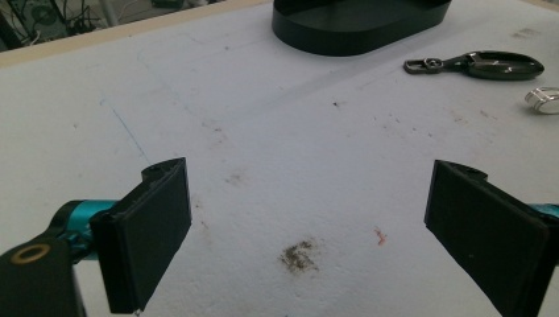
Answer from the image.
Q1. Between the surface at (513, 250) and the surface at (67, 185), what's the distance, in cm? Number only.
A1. 24.7

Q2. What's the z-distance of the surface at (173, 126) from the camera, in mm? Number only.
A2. 252

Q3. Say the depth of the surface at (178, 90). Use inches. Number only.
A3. 11.4

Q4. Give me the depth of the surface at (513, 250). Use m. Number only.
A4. 0.064

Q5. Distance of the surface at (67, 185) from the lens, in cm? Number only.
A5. 20.3

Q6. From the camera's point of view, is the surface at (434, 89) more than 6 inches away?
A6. yes

